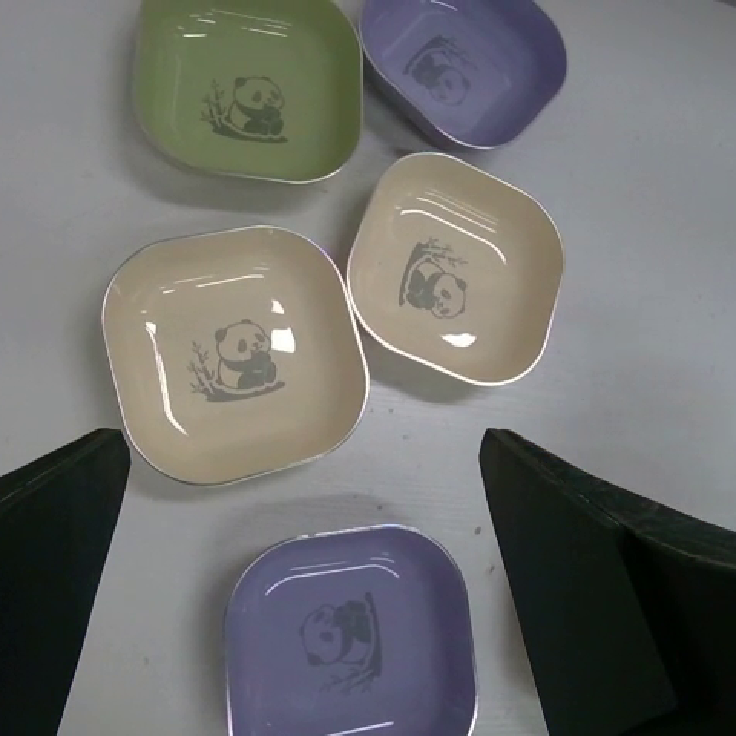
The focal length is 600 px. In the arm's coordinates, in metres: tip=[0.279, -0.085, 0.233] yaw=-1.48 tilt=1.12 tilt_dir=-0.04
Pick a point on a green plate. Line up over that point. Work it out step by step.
Green plate: pixel (247, 83)
Going straight down, the gripper lands at: (228, 477)
Gap right in the picture ~ 0.006 m
Gap up in the picture ~ 0.264 m
Picture right, in the arm's axes = (cos(yaw), sin(yaw)) = (cos(-1.48), sin(-1.48)) = (0.091, -0.996)
Picture up, in the arm's axes = (-sin(yaw), cos(yaw)) = (0.996, 0.091)
Move = gap right * picture right + gap up * picture up = 0.006 * (0.091, -0.996) + 0.264 * (0.996, 0.091) = (0.263, 0.018) m
New position = tip + move = (0.279, -0.085) + (0.263, 0.018) = (0.542, -0.067) m
Distance to move = sqrt(0.263**2 + 0.018**2) = 0.264 m
Lined up before moving (within 0.02 m)? 0.264 >= 0.02, so no
